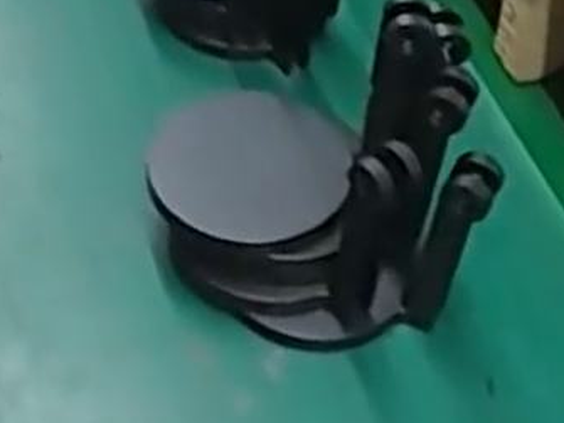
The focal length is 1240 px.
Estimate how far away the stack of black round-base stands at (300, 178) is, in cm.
58.0
